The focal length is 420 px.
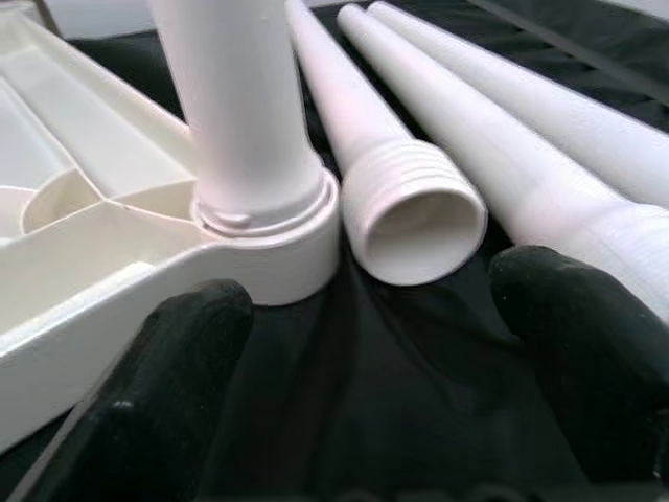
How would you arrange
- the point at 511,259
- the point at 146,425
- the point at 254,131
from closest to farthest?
the point at 146,425, the point at 511,259, the point at 254,131

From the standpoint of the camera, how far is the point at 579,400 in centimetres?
6.9

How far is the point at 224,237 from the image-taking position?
0.496 feet

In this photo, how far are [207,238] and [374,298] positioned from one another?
71 mm

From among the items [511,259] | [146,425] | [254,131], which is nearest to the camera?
[146,425]

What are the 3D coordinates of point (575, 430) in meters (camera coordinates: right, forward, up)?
(0.041, 0.071, -0.032)

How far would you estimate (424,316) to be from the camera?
0.165 metres

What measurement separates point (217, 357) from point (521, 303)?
0.205 feet

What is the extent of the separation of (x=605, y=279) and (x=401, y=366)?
0.279ft

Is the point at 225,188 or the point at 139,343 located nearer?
the point at 139,343

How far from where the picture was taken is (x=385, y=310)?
0.556 ft

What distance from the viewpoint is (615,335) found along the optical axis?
64mm

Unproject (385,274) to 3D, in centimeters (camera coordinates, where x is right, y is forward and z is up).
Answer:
(2.0, 17.1, -1.2)

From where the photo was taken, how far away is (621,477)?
0.061 metres

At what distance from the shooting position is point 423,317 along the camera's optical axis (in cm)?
16.5

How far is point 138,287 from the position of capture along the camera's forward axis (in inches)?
5.27

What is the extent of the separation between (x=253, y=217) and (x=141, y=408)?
0.097 m

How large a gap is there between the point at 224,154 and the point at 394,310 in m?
0.088

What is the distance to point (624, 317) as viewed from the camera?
65 millimetres

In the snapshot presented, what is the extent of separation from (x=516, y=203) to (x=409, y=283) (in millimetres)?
56

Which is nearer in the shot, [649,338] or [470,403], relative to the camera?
[649,338]

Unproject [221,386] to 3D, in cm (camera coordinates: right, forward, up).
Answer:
(-2.2, 8.0, -2.7)
